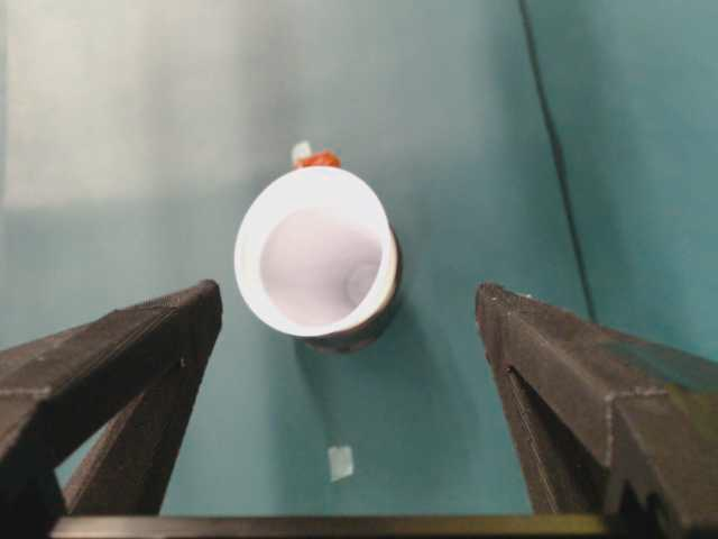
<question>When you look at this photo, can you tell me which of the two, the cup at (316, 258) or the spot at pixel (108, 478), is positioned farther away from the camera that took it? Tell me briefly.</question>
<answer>The cup at (316, 258), by depth.</answer>
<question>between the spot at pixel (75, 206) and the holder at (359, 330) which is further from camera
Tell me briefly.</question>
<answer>The spot at pixel (75, 206) lies farther out.</answer>
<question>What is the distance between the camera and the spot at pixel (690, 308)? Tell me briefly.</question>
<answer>That's 402 mm.</answer>
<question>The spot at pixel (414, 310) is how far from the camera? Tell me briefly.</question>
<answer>Around 406 mm.</answer>
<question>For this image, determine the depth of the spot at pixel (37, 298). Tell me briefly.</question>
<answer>I'd estimate 414 mm.</answer>
